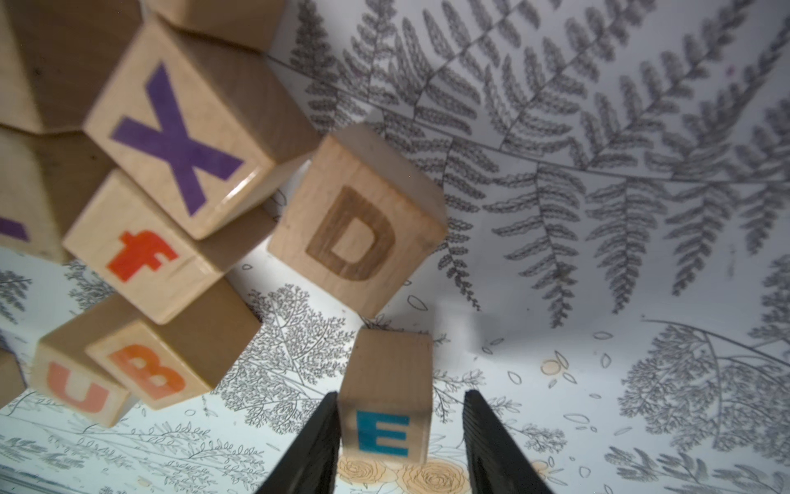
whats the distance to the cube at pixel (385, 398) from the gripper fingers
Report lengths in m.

I'd put it at 0.015 m.

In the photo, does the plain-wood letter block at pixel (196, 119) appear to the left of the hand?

Yes

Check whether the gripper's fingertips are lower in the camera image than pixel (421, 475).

No.

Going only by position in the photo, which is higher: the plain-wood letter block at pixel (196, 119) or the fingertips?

The plain-wood letter block at pixel (196, 119) is higher in the photo.

